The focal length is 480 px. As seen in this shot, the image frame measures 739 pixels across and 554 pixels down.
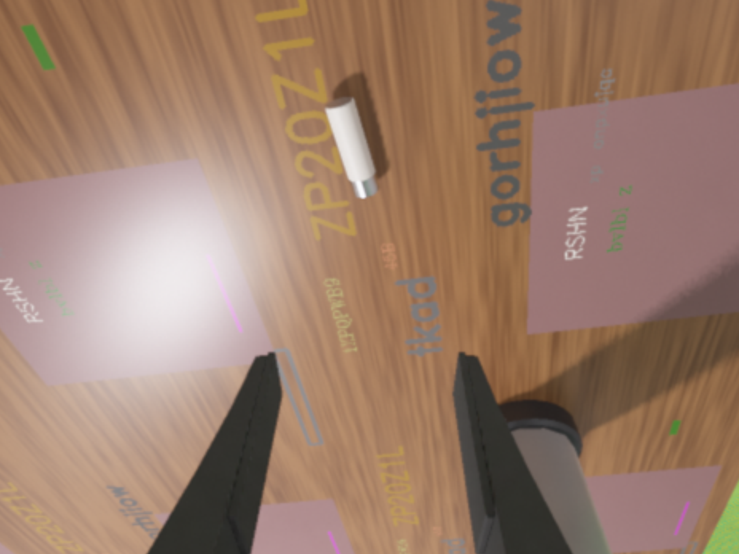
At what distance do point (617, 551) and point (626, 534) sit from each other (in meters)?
0.04

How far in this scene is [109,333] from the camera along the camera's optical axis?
0.34 metres

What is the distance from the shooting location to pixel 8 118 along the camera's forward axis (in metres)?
0.24

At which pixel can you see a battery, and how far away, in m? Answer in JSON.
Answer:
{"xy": [352, 147], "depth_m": 0.233}

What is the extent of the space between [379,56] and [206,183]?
11.6cm

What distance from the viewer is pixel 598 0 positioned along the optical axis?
200 millimetres

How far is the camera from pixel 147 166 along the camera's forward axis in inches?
10.15

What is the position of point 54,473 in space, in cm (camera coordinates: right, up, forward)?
(-27.3, -16.9, 44.9)

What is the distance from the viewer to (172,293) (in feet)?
1.03

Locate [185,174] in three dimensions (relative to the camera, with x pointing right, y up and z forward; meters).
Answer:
(-0.099, 0.056, 0.260)

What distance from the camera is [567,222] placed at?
274 mm

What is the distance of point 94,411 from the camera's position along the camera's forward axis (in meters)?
0.39

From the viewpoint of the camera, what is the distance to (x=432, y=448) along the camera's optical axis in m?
0.42

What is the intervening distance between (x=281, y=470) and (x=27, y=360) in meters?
0.21
